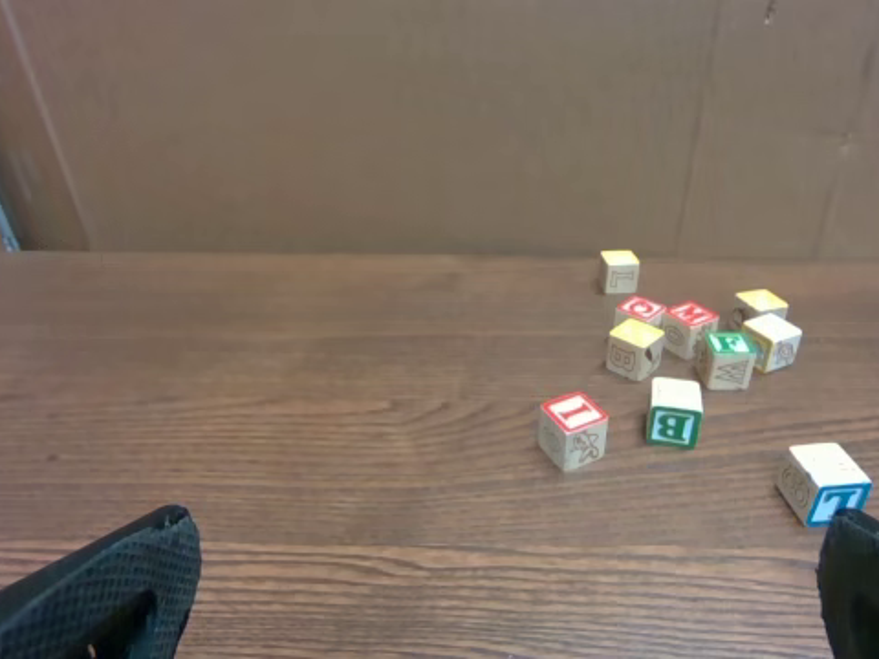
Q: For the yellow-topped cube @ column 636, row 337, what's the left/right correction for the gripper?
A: 9.4 cm right
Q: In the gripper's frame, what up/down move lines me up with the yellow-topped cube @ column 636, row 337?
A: 11.6 cm down
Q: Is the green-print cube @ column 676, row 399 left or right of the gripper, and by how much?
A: 10.5 cm right
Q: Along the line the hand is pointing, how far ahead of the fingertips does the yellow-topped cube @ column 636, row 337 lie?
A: around 30.2 cm
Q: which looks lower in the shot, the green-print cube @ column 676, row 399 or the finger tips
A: the finger tips
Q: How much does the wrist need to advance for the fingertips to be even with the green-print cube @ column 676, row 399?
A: around 23.2 cm
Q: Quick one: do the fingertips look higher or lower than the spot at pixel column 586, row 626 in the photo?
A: higher
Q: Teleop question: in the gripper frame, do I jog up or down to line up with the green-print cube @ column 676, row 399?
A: down
